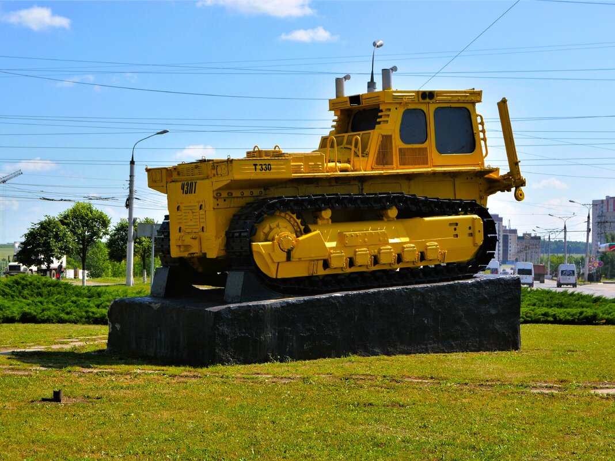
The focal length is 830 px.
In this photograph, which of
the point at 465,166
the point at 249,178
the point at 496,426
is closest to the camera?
the point at 496,426

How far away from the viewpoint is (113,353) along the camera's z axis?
15695 mm

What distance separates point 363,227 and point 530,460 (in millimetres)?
7823

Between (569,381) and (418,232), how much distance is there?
15.5 ft

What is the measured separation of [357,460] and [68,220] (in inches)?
2538

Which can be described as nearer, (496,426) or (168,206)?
(496,426)

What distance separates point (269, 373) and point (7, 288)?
1378 centimetres

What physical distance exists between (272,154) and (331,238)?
190cm

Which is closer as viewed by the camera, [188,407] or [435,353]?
[188,407]

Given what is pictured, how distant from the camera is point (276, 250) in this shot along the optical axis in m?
14.4

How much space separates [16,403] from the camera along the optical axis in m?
10.7

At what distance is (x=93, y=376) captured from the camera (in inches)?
501

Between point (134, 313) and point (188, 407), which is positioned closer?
point (188, 407)

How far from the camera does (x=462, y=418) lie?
9836 mm

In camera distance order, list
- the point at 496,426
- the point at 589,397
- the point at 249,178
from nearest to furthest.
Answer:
the point at 496,426, the point at 589,397, the point at 249,178

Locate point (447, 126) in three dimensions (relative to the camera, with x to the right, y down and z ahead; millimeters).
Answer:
(2885, -2154, 17094)

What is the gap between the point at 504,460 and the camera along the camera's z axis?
8.16 meters

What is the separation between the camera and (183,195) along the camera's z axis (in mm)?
14930

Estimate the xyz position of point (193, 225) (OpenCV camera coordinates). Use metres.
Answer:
(-2.02, -0.09, 14.70)

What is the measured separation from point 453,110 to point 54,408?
10382 mm

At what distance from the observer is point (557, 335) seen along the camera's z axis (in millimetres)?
19500

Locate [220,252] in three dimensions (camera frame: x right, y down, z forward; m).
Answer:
(-1.52, 0.38, 14.50)

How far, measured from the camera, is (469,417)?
9.88 meters
